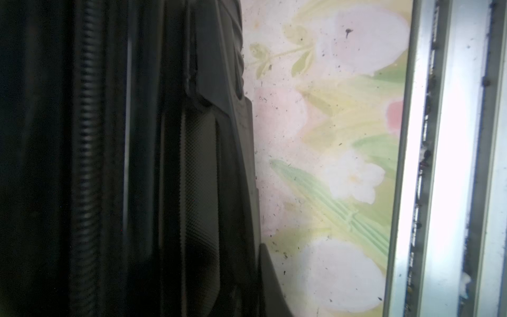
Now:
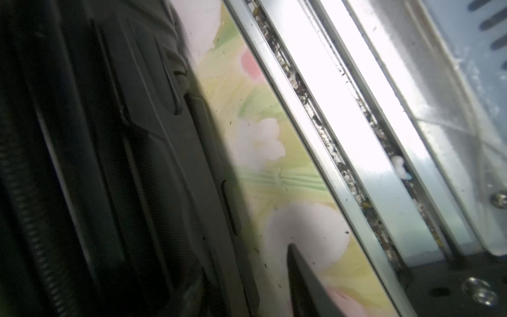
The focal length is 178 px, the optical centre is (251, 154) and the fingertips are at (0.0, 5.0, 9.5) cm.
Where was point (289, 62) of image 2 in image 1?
[426, 136]
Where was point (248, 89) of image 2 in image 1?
[378, 131]
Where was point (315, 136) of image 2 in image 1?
[409, 208]
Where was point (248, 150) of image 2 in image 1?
[340, 176]
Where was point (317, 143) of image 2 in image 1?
[405, 215]
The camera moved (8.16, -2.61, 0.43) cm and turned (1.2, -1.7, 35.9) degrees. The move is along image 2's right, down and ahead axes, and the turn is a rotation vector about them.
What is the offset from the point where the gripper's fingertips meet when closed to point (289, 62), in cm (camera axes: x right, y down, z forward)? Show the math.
In image 1: (426, 136)
Lens distortion: small
Without the rotation = (426, 136) rotated by (-1.2, 1.7, -35.9) degrees = (391, 36)
Parallax in x = 391 - 289 = 102 px
Pixels from centre = 391 - 251 = 140 px
Depth = (focal length * move right - pixels from centre * move ahead) / parallax = (178 * 8.16 - 140 * 0.43) / 102 = (1452.48 - 60.2) / 102 = 1392.28 / 102 = 13.6 cm
Right of the camera: about 2.9 cm
Down from the camera: about -6.6 cm
From the fingertips = (right, down, depth) - fingertips = (2.9, -6.6, 13.6) - (0.0, 5.0, 9.5) = (2.9, -11.6, 4.1) cm
If I closed now, would that point be between the fingertips? no
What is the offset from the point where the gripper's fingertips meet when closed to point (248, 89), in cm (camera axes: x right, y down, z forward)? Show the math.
In image 1: (378, 131)
Lens distortion: small
Without the rotation = (378, 131) rotated by (-1.2, 1.7, -35.9) degrees = (348, 62)
Parallax in x = 348 - 248 = 100 px
Pixels from centre = 348 - 251 = 97 px
Depth = (focal length * move right - pixels from centre * move ahead) / parallax = (178 * 8.16 - 97 * 0.43) / 100 = (1452.48 - 41.71) / 100 = 1410.77 / 100 = 14.1 cm
Right of the camera: about -0.2 cm
Down from the camera: about -4.9 cm
From the fingertips = (right, down, depth) - fingertips = (-0.2, -4.9, 14.1) - (0.0, 5.0, 9.5) = (-0.2, -9.9, 4.6) cm
If I closed now, would that point be between the fingertips? no
